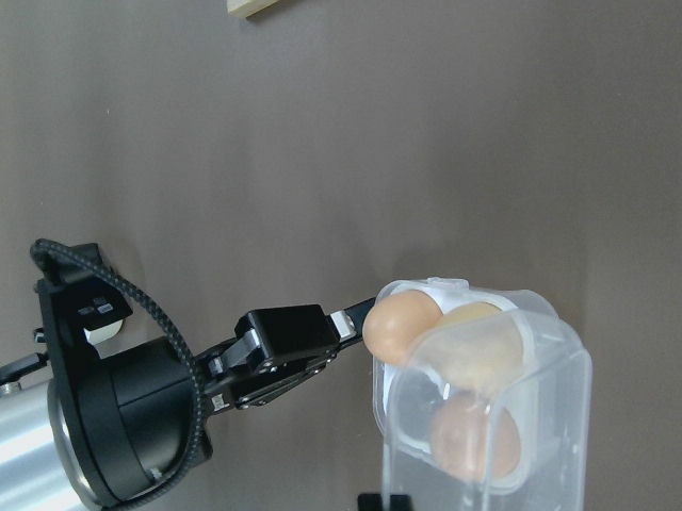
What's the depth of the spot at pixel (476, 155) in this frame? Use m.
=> 0.292 metres
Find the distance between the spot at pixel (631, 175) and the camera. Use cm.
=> 23.9 centimetres
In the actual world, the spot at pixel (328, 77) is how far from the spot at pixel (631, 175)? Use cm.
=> 21.7 centimetres
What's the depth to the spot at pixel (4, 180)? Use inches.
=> 36.8 inches
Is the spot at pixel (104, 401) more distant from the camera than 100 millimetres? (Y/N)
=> Y
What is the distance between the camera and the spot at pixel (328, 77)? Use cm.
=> 36.6 centimetres
